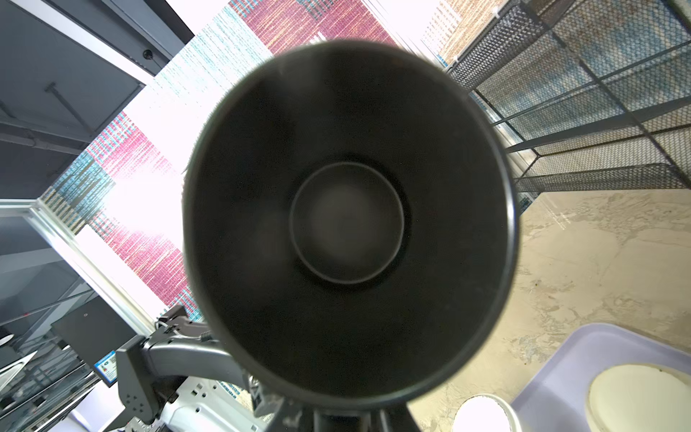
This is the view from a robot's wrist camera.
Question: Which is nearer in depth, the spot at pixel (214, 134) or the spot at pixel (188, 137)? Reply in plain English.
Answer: The nearer one is the spot at pixel (214, 134).

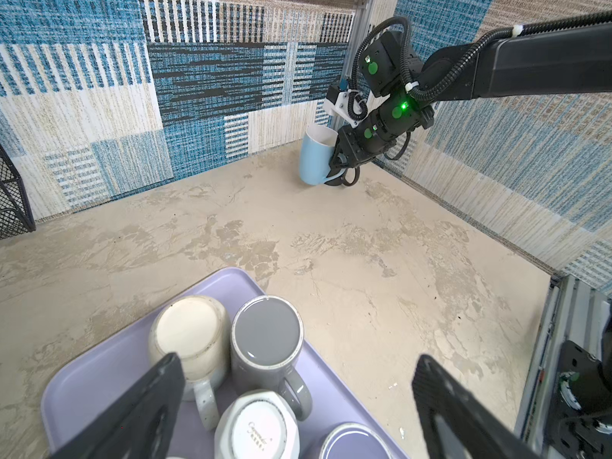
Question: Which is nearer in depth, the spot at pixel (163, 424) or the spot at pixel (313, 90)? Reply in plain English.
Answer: The nearer one is the spot at pixel (163, 424).

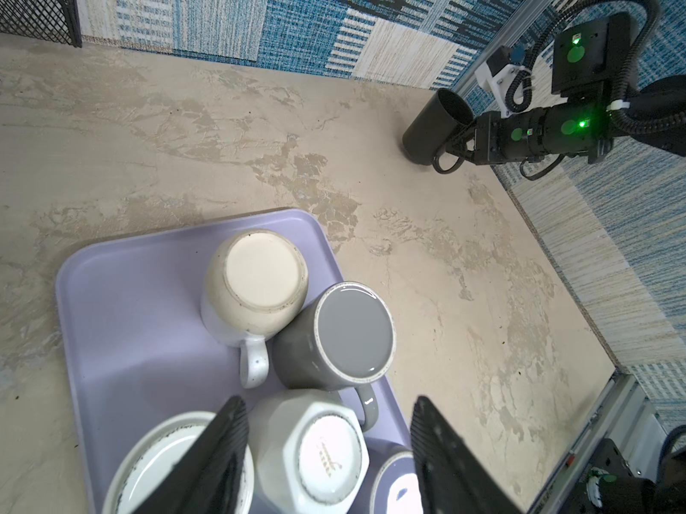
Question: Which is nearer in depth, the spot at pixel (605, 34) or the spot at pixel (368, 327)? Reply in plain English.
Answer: The nearer one is the spot at pixel (368, 327).

